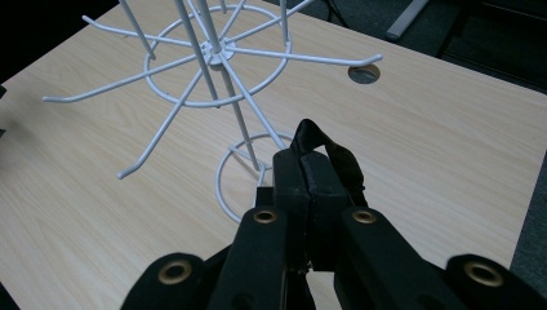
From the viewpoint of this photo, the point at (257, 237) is 6.5 cm away.
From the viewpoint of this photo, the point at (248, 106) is 42.8 cm away.
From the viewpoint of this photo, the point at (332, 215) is 7.9 cm away.
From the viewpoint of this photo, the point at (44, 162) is 41.9 cm away.
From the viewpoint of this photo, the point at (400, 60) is 44.3 cm away.
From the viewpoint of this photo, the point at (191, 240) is 33.4 cm away.
